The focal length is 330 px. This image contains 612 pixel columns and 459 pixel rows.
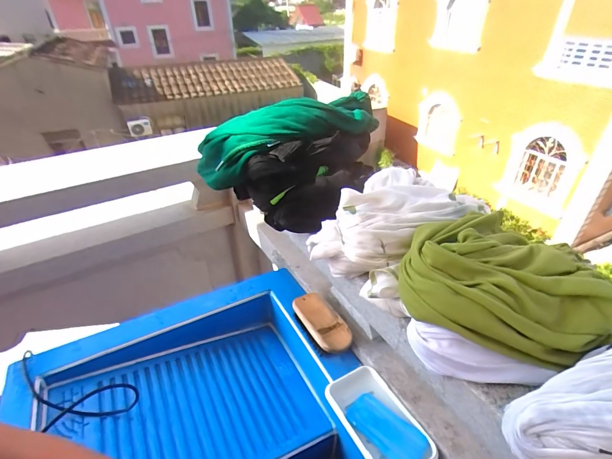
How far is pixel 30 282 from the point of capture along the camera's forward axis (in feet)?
2.496

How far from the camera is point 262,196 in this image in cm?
49.9

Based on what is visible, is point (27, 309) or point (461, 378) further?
point (27, 309)

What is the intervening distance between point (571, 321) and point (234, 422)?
48.1 cm

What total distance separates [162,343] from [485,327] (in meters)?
0.531

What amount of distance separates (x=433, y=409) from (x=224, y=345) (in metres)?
0.386

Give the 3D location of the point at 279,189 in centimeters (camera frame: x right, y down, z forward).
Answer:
(-3.9, -5.9, 49.3)

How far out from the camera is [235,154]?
0.475 meters

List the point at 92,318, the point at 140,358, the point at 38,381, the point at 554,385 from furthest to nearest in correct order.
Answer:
the point at 92,318 > the point at 140,358 > the point at 38,381 > the point at 554,385

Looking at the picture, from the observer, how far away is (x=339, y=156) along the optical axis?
549 millimetres

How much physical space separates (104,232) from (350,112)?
0.673m

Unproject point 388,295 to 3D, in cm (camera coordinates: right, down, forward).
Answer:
(9.3, 7.4, 37.3)

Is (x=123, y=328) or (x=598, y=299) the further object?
(x=123, y=328)

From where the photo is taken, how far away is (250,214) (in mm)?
882

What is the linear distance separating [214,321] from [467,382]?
18.12 inches

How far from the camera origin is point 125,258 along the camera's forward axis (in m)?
0.850

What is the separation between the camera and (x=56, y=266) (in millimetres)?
773

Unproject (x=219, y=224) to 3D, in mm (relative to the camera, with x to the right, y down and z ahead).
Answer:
(-243, -15, 941)

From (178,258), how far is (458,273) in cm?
80.4

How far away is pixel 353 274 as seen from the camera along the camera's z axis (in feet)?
1.481

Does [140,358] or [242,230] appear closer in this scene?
[140,358]

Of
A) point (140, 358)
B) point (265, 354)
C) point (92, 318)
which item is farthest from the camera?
point (92, 318)

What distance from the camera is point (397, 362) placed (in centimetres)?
52.4
